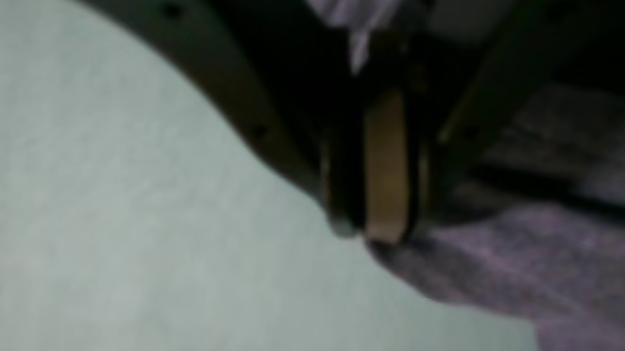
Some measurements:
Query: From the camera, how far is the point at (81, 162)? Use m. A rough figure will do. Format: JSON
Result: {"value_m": 0.22}
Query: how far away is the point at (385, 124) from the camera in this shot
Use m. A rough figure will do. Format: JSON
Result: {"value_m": 0.09}
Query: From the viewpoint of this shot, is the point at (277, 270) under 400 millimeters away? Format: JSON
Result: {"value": true}
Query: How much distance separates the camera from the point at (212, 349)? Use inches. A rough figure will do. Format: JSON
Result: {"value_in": 8}
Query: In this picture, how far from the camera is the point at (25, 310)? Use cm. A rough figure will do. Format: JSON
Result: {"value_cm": 25}
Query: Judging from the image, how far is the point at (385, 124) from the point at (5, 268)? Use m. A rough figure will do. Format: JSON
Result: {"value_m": 0.23}
